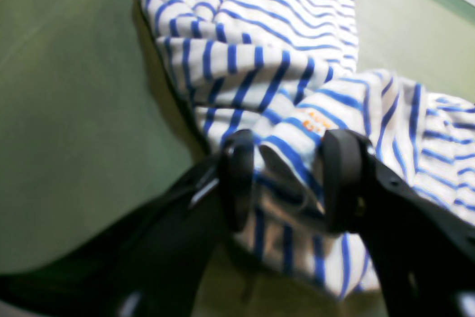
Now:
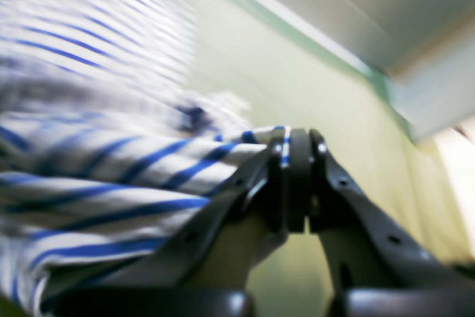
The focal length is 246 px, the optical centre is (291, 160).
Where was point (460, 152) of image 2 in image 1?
out of view
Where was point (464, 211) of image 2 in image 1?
out of view
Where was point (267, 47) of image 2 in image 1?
[450, 38]
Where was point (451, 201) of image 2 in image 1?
out of view
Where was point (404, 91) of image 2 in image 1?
out of view
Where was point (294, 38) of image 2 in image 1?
out of view
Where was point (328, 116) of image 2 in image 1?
out of view
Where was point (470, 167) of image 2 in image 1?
out of view
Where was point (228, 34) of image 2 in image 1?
[406, 24]
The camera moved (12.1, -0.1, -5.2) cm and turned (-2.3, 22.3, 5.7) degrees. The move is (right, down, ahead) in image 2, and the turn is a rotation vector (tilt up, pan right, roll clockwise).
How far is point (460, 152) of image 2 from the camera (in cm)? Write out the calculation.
Same point in image 1: out of view, so can't triangulate
Estimated depth ~ 81.7 cm
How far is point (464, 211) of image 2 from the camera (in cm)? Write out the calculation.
Same point in image 1: out of view, so can't triangulate
Estimated depth ~ 62.4 cm
